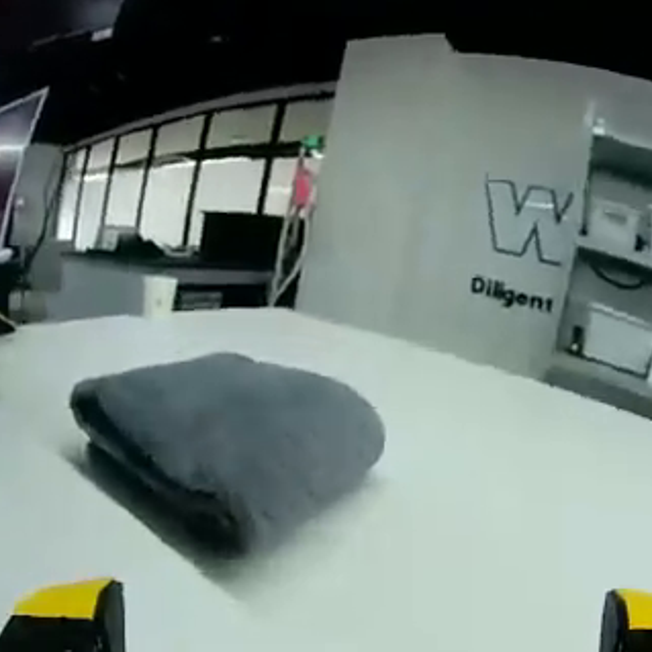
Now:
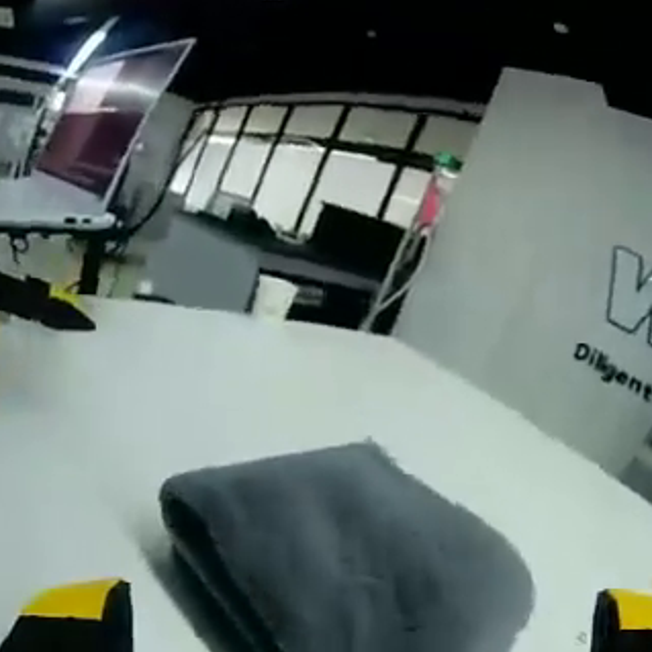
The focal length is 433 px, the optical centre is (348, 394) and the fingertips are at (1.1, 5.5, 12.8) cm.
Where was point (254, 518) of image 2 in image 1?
[138, 394]
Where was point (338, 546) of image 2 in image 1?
[208, 407]
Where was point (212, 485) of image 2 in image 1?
[106, 382]
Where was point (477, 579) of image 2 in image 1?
[328, 413]
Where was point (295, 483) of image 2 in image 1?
[170, 376]
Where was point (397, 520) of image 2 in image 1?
[256, 386]
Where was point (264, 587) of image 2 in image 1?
[149, 438]
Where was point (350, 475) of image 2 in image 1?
[215, 368]
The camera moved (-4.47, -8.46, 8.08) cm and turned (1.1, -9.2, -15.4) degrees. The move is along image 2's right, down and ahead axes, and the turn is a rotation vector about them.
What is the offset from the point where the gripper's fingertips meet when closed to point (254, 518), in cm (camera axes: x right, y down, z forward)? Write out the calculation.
Match in image 1: (138, 394)
Lens distortion: noticeable, but triangulation still works here
With the camera's turn undone = (138, 394) rotated by (-1.1, 9.2, 15.4) degrees = (224, 359)
Disparity in y = 359 - 518 = -159 px
Pixels from centre = 359 - 394 = -35 px
Depth = (focal length * move down - pixels from centre * move ahead) / disparity = (433 * (-8.46) - (-35) * 8.08) / (-159) = (-3663.18 - (-282.8)) / (-159) = -3380.38 / (-159) = 21.3 cm
Right of the camera ≈ -4.8 cm
Down from the camera ≈ 6.4 cm
Offset = (right, down, depth) - fingertips = (-4.8, 6.4, 21.3) - (1.1, 5.5, 12.8) = (-5.9, 0.9, 8.5) cm
Would closing now pinch that exact spot? no
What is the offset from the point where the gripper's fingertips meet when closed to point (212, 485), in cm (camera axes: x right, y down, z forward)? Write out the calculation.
Match in image 1: (106, 382)
Lens distortion: too large to triangulate
Estimated depth ≈ 21.0 cm
Right of the camera ≈ -6.9 cm
Down from the camera ≈ 4.6 cm
Offset = (right, down, depth) - fingertips = (-6.9, 4.6, 21.0) - (1.1, 5.5, 12.8) = (-8.0, -0.9, 8.2) cm
Would closing now pinch that exact spot? no
